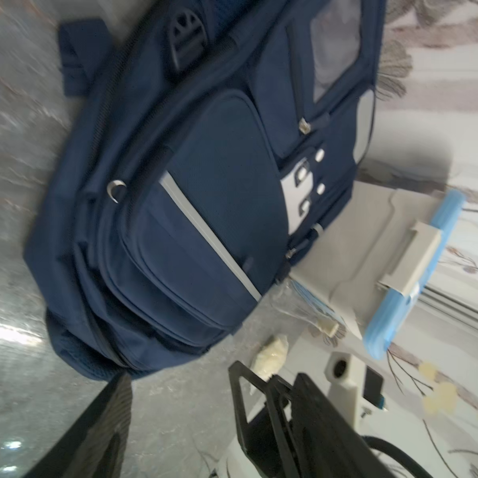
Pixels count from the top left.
> tcp to the navy backpack @ (202, 180) along the approach axis, how far
Use inches. Just the number.
5.9
> For the gripper to line up with the navy backpack @ (202, 180), what vertical move in the gripper's frame is needed in inches? Just the number. Count down as positive.
-1.1
